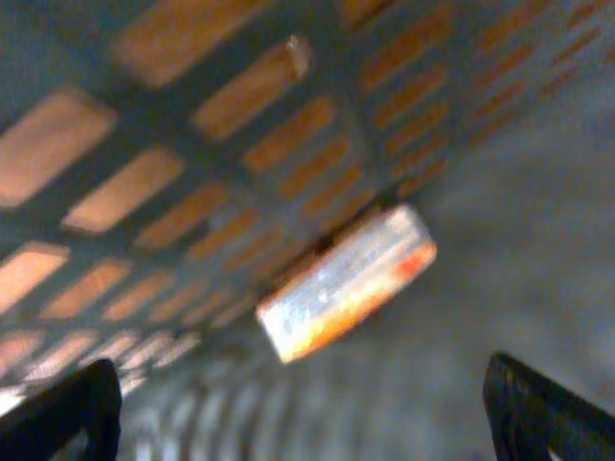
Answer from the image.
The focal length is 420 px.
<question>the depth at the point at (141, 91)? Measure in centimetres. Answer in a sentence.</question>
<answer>Along the camera's viewing axis, the point at (141, 91) is 7.1 cm out.</answer>
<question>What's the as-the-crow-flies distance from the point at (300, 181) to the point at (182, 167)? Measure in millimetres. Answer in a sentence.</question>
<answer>The 3D distance between the point at (300, 181) and the point at (182, 167) comes to 41 mm.</answer>
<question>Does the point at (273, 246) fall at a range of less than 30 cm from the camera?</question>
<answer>Yes.</answer>
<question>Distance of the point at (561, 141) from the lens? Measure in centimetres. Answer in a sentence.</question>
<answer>The point at (561, 141) sits 18.7 cm from the camera.</answer>
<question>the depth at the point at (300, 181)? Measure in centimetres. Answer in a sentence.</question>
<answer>Looking through the camera, the point at (300, 181) is about 12.5 cm away.</answer>
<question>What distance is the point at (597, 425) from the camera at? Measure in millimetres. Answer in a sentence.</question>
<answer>The point at (597, 425) is at a depth of 62 mm.</answer>
